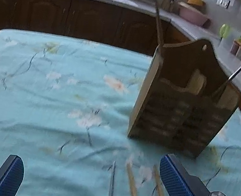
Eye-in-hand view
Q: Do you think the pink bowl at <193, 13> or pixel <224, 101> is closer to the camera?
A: pixel <224, 101>
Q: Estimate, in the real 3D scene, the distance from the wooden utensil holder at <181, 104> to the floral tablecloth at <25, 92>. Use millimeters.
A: 258
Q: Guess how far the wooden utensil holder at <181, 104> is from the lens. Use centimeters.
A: 27.6
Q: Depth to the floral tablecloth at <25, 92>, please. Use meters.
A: 0.328
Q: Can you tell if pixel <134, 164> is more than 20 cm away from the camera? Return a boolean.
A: true
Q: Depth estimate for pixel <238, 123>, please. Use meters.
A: 0.491
